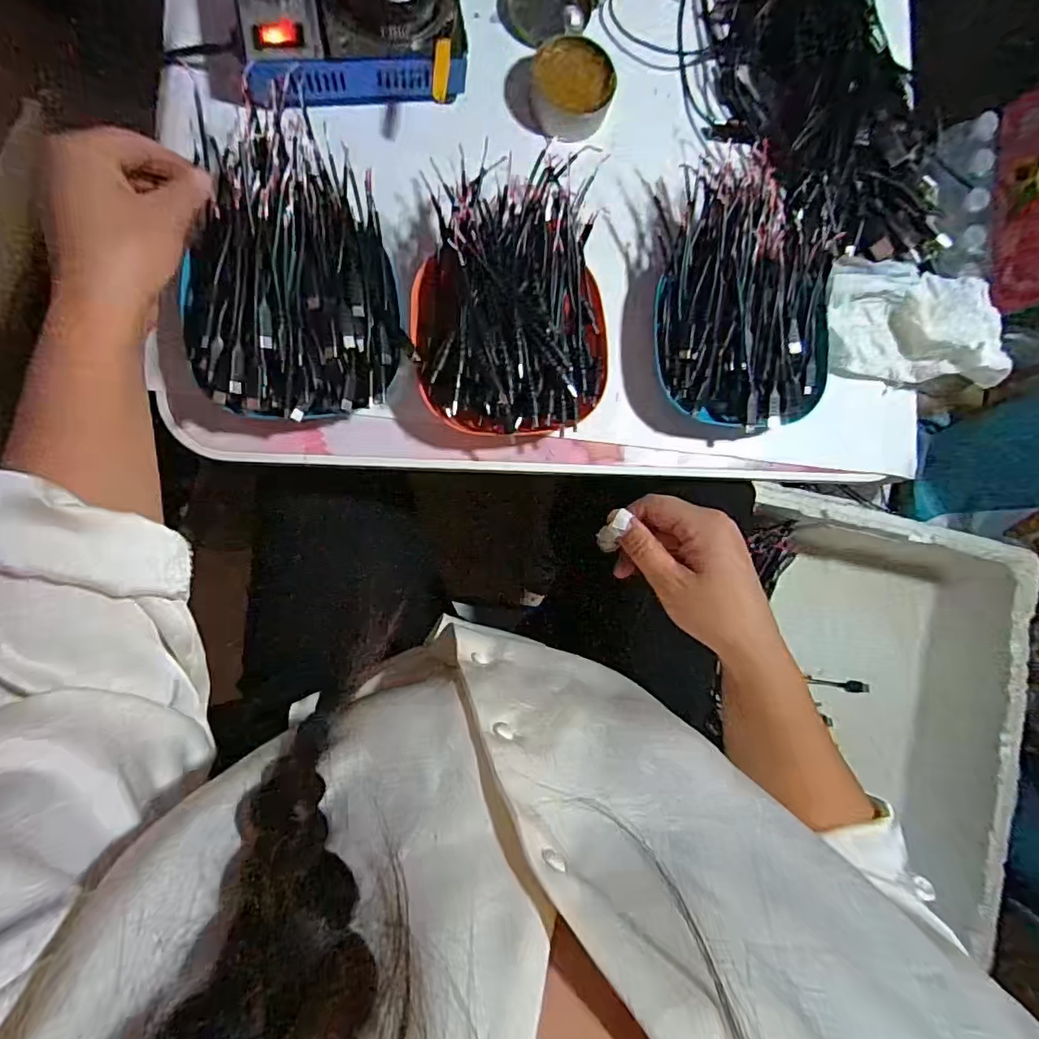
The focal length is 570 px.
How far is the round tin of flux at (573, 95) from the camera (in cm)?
43.2
